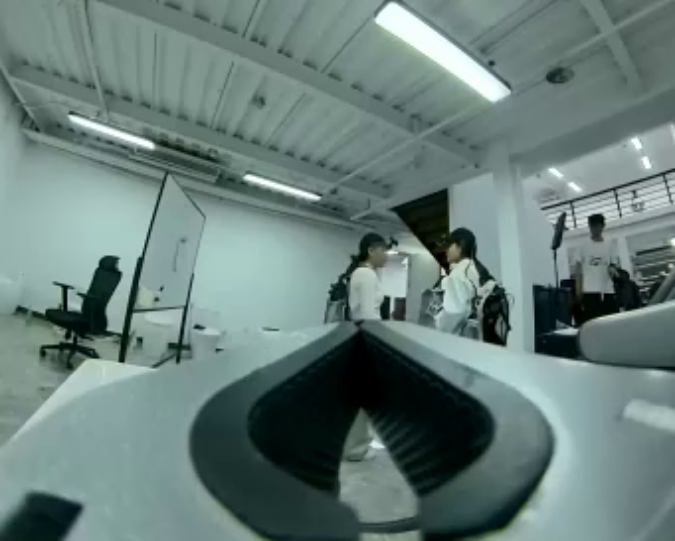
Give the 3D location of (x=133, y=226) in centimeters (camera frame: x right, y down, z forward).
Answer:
(-309.7, -49.8, 409.0)

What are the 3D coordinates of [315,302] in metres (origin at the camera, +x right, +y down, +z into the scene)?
(-0.388, 0.574, 5.518)

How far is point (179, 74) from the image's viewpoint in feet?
7.542

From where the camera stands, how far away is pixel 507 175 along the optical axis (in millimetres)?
2794

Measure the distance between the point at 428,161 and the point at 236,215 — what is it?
3194 mm

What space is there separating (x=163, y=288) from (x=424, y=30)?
7.538 ft

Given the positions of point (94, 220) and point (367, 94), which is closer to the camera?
point (367, 94)

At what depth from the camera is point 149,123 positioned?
2937 millimetres

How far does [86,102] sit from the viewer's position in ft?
8.223

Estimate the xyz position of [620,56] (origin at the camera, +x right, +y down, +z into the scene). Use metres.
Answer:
(2.096, -1.383, 1.252)

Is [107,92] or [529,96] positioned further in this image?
[107,92]

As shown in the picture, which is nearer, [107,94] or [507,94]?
[507,94]

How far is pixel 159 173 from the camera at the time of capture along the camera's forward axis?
3.980 meters

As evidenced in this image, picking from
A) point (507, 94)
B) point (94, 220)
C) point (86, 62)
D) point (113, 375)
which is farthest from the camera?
point (94, 220)

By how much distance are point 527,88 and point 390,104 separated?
4.287 ft

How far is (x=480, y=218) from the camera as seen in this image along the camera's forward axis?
139.20 inches

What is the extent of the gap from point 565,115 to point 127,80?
4.592 meters

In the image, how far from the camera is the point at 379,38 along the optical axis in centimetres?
174.1

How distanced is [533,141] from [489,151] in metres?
0.567

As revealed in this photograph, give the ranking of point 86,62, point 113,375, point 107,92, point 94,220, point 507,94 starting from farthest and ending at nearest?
point 94,220
point 107,92
point 86,62
point 507,94
point 113,375

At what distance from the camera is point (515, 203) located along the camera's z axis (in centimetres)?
272.5

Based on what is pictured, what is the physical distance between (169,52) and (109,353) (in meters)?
3.381

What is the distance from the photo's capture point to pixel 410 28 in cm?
129.9
